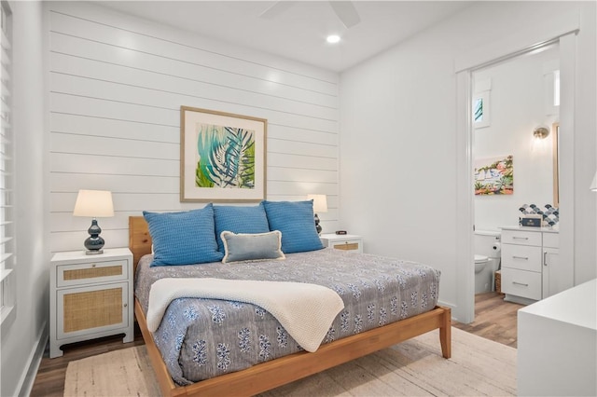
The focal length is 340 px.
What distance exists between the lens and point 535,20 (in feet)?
8.59

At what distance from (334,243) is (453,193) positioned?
138 cm

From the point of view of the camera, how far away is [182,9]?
312cm

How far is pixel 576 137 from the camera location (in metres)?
2.37

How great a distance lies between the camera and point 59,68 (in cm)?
290

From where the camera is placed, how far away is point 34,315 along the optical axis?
2.33m

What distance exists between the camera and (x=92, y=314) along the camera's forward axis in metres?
2.57

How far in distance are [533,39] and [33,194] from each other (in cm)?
382

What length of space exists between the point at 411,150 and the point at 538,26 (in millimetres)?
1435

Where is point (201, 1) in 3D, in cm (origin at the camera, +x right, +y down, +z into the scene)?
(-86, -173, 299)

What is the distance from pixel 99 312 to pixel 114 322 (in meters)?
0.14

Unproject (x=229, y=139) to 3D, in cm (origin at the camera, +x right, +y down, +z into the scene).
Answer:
(-74, -64, 368)

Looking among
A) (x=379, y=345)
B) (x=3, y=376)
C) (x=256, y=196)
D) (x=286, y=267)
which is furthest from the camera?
(x=256, y=196)

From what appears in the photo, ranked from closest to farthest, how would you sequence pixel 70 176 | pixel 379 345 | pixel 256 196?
1. pixel 379 345
2. pixel 70 176
3. pixel 256 196

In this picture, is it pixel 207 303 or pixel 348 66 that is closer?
pixel 207 303

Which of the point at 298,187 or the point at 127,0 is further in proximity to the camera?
the point at 298,187

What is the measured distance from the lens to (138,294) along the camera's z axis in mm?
2617

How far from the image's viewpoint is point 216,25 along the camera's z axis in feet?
11.1

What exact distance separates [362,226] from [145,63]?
2960mm

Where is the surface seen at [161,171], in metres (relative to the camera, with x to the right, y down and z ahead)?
(-1.34, -0.26, 3.33)

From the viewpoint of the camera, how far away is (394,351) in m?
2.48

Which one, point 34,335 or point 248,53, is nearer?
point 34,335

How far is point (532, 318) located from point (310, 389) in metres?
1.25
